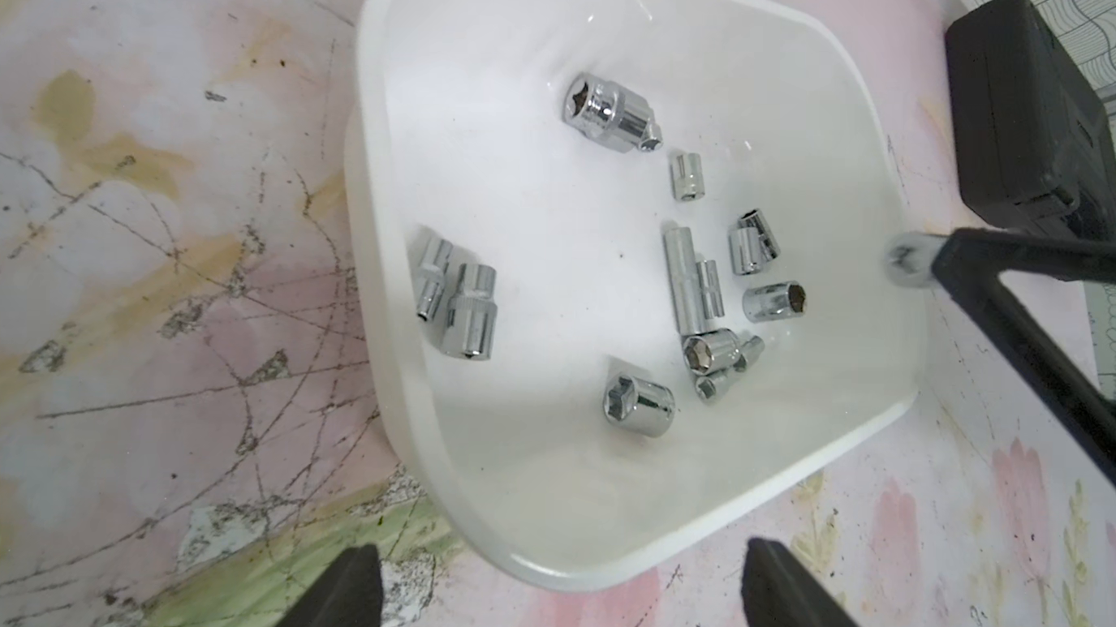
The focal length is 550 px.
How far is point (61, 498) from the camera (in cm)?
13.0
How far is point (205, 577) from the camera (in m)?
0.14
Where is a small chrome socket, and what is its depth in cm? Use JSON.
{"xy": [607, 111], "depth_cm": 22.6}
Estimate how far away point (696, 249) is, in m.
0.26
